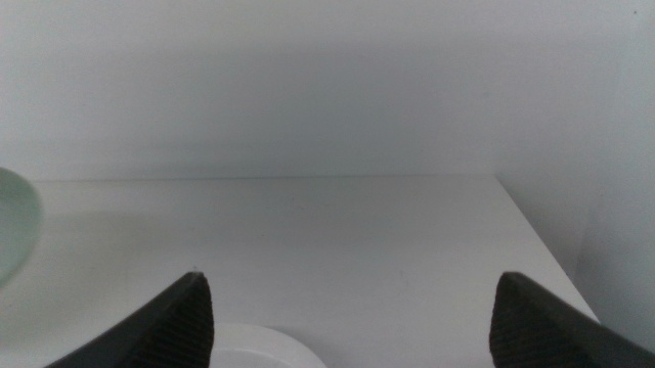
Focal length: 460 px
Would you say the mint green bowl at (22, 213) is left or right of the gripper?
The mint green bowl at (22, 213)? left.

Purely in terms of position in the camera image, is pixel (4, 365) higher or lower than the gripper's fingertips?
In the camera image, pixel (4, 365) appears lower than the gripper's fingertips.

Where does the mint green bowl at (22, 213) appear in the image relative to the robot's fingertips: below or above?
In the image, the mint green bowl at (22, 213) is above the robot's fingertips.

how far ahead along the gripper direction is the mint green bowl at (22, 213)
0.29 metres more.

